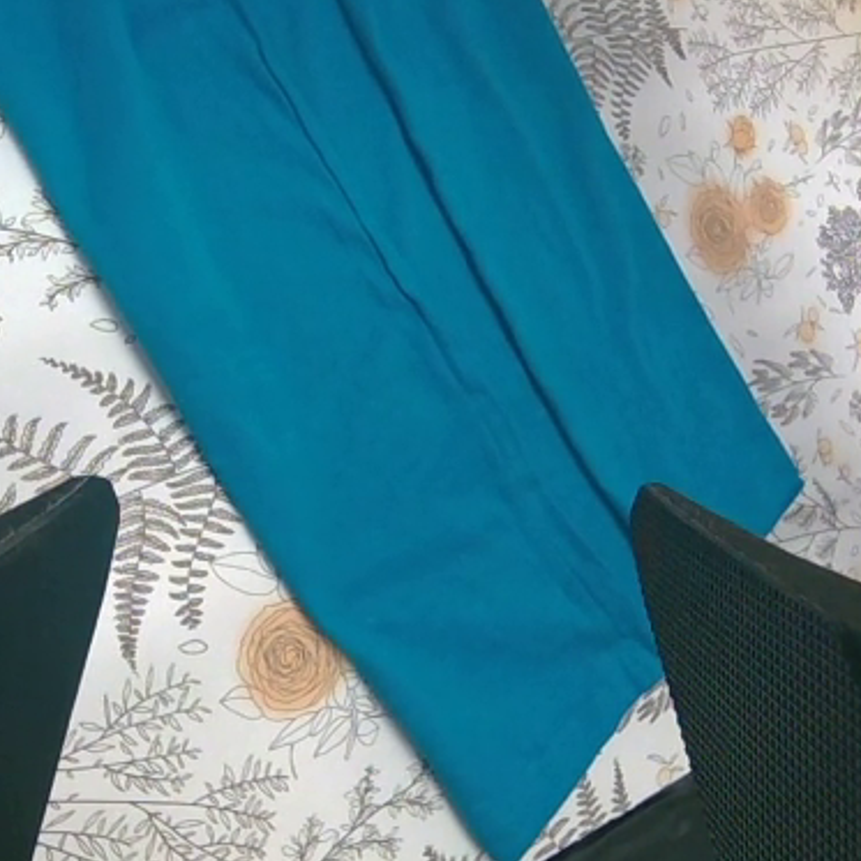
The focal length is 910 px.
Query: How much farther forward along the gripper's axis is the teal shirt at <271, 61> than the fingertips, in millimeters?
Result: 218 mm
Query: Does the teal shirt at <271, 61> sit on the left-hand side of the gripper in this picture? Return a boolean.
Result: true
